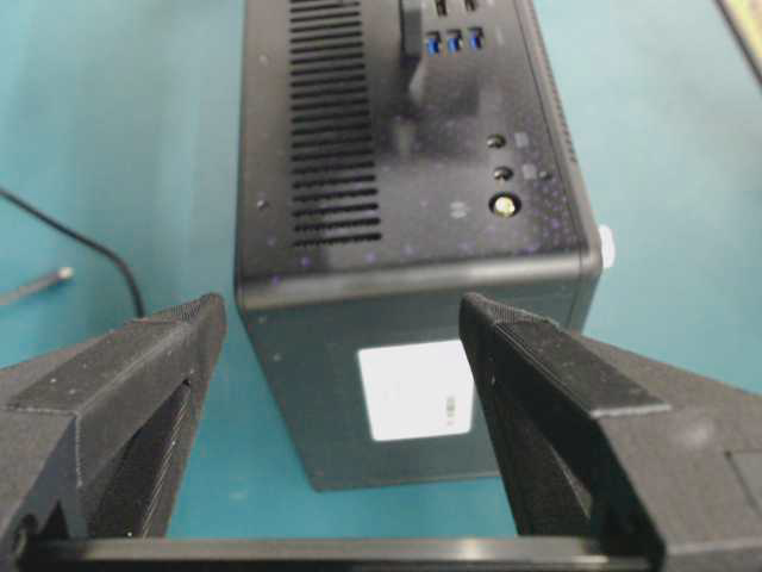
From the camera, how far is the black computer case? 26.3 cm
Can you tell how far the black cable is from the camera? 50.2 cm
